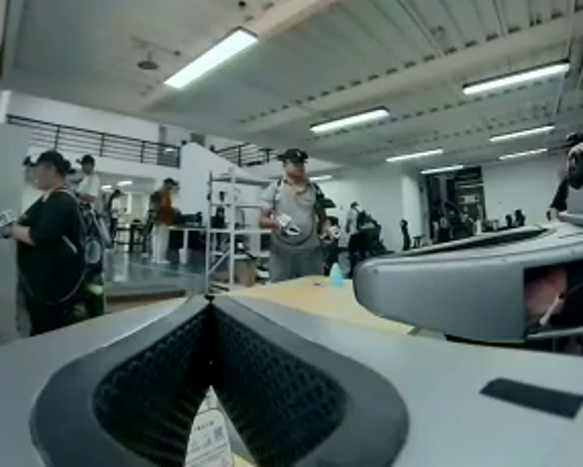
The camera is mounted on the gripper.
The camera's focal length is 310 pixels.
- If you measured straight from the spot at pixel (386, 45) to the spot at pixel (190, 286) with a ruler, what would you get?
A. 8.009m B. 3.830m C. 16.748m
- B
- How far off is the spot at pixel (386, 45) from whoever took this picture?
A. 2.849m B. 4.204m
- A
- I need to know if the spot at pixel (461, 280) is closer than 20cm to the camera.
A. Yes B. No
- A
